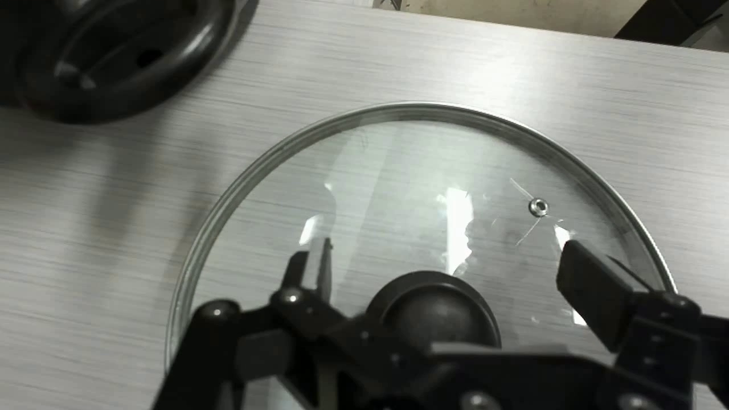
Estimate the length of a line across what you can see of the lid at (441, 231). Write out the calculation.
Real span ≈ 23.4 cm
Edge pixels: (198, 234), (644, 229)
Span in pixels = √((644 - 198)² + (234 - 229)²) = 446 px
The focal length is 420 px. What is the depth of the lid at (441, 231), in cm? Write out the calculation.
Depth = focal length · real span / span in pixels = 420 · 23.4 / 446 = 22.0 cm
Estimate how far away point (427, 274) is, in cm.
19.0
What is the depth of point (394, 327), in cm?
16.8
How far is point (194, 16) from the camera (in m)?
0.15
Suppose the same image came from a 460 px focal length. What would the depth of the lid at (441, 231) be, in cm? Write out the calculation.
Depth = focal length · real span / span in pixels = 460 · 23.4 / 446 = 24.1 cm
